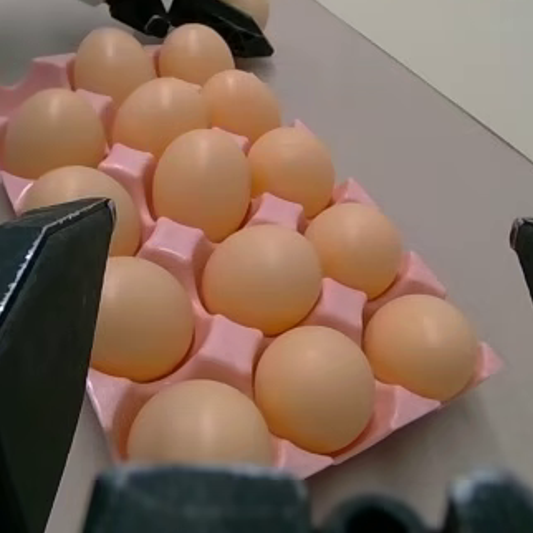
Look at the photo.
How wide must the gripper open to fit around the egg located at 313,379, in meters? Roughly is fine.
0.04 m
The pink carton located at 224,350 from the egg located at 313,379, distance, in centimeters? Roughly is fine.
3 cm
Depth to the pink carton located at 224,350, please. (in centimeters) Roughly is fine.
21 cm
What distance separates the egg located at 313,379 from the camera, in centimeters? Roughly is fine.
20 cm
